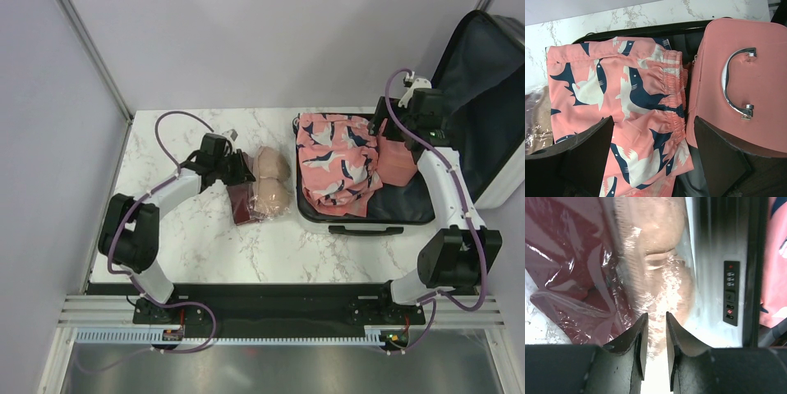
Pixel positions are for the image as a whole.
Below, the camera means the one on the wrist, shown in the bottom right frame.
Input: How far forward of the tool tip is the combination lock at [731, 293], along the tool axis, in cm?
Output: 7.1 centimetres more.
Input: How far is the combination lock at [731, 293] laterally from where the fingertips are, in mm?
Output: 110 millimetres to the right, roughly.
